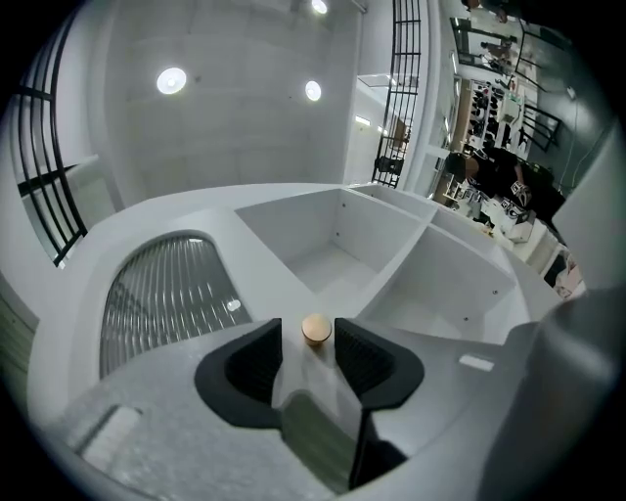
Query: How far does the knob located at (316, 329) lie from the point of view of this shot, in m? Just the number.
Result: 0.100
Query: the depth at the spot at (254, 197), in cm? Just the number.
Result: 110.7
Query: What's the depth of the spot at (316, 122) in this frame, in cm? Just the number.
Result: 397.6
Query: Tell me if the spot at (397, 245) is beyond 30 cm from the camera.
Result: Yep.
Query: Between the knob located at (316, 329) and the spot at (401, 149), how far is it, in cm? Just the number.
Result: 488.2
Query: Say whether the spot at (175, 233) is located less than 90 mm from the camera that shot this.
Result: Nope.
